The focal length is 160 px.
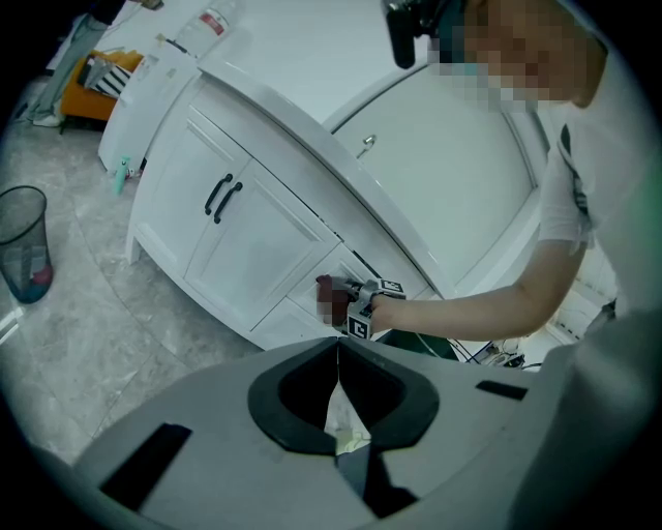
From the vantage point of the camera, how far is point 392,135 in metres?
0.759

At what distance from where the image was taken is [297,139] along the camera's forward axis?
0.265 m

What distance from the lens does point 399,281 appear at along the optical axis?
41.7 centimetres

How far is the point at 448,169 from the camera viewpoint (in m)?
0.813

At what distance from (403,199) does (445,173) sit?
0.371 meters

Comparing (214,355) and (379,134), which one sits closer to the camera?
(214,355)

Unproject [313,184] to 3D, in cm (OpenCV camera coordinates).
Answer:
(-4.2, -17.2, 31.5)

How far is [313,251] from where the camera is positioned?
37.4cm

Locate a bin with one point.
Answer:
(23,243)

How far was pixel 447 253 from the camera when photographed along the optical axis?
1017mm

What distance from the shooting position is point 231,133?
0.255 meters

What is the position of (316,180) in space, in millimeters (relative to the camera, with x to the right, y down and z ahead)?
(-37, -180, 311)

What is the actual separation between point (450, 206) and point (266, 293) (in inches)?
47.60

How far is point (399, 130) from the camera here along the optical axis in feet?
2.453

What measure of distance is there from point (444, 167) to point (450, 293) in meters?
0.935

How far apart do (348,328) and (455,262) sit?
1.198m

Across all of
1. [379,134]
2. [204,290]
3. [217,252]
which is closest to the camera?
[217,252]

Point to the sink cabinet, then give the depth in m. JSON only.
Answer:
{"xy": [264, 243], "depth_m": 0.360}

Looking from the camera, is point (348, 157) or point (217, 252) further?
point (217, 252)
